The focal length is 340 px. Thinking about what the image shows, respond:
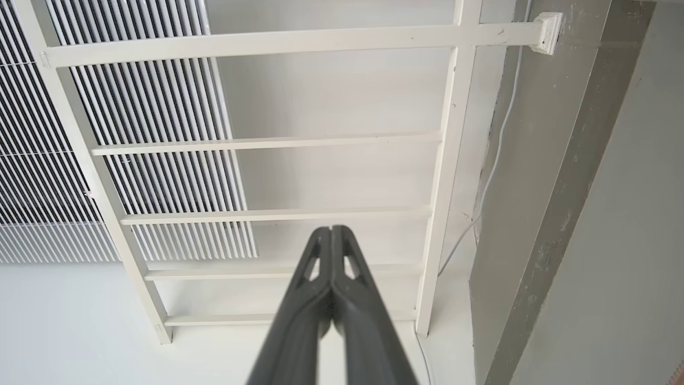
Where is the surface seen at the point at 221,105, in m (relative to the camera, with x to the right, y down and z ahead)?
(-0.279, -0.199, 0.768)

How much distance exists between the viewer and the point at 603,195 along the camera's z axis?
24.26 inches

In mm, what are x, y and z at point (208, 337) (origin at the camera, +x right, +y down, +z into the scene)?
(-425, 465, 1021)

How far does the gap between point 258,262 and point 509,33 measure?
0.89 metres

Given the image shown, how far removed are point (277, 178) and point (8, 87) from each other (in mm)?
726

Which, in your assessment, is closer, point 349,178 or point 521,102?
point 521,102

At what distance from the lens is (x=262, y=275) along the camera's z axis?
909 millimetres

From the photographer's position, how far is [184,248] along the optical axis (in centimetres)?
98.5

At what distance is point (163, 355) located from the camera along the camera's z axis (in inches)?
39.45

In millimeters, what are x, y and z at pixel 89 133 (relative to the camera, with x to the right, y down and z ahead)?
(-586, -136, 740)

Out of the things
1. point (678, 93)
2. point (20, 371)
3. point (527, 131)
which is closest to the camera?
point (678, 93)

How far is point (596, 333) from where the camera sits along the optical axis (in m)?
0.63

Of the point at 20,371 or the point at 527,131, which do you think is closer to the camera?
the point at 527,131

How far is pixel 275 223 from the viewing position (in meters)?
1.10

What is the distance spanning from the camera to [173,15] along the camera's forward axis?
0.69m

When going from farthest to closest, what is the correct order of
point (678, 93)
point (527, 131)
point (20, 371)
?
1. point (20, 371)
2. point (527, 131)
3. point (678, 93)

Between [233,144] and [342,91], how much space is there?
351 millimetres

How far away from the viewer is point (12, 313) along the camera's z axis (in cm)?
103.2

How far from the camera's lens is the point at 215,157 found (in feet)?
2.66

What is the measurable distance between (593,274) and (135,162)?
3.384 feet

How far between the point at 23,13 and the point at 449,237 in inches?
44.91

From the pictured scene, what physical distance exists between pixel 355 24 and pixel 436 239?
576 mm

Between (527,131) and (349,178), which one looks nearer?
(527,131)
